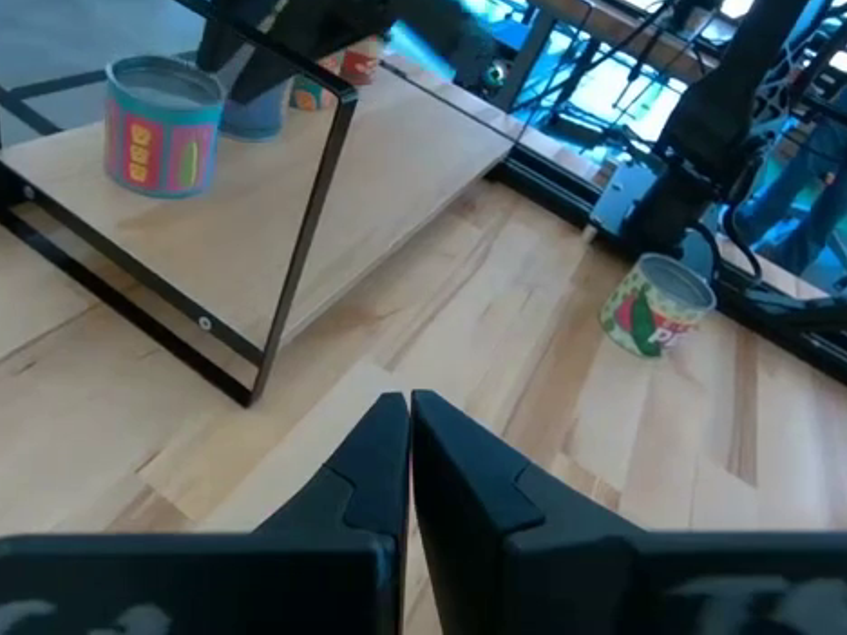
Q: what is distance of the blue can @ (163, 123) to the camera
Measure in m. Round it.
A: Roughly 0.31 m.
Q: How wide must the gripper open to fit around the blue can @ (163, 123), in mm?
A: Maybe 61 mm.
